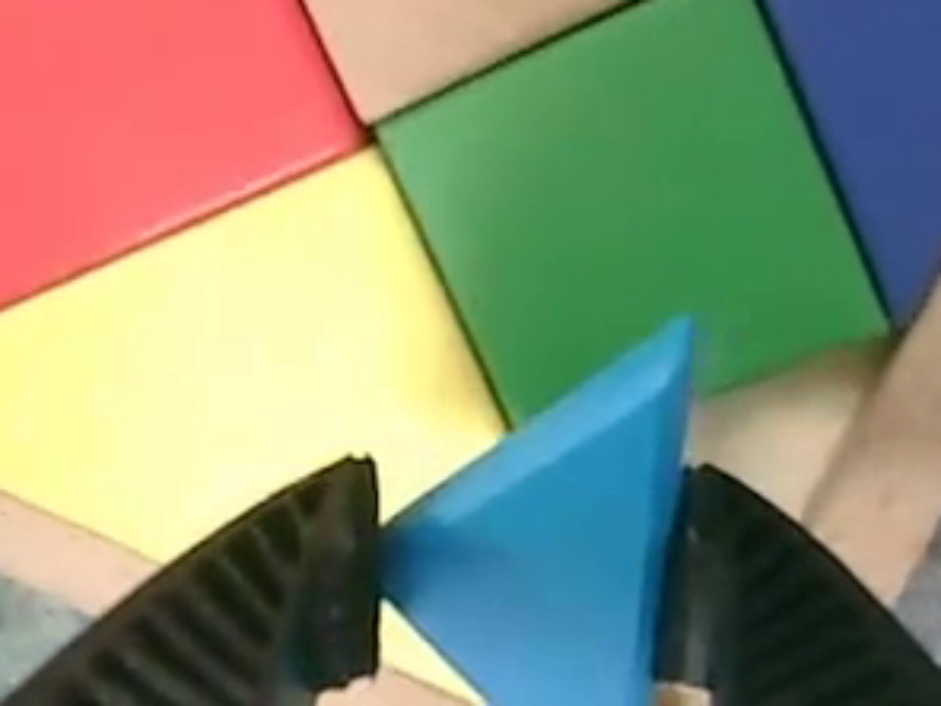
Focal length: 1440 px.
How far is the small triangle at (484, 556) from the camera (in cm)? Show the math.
Actual size ~ 2.4 cm
Endpoints: (384, 544), (665, 580)
Size in pixels = sqrt((665 - 384)**2 + (580 - 544)**2) = 283 px
Distance from the camera = focal length * actual size / size in pixels = 1440 * 2.4 / 283 = 12.2 cm
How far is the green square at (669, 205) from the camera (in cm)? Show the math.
Actual size ~ 3.8 cm
Endpoints: (452, 299), (814, 144)
Size in pixels = sqrt((814 - 452)**2 + (299 - 144)**2) = 394 px
Distance from the camera = focal length * actual size / size in pixels = 1440 * 3.8 / 394 = 13.9 cm
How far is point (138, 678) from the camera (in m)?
0.10
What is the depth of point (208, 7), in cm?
14.2
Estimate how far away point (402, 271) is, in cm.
14.6
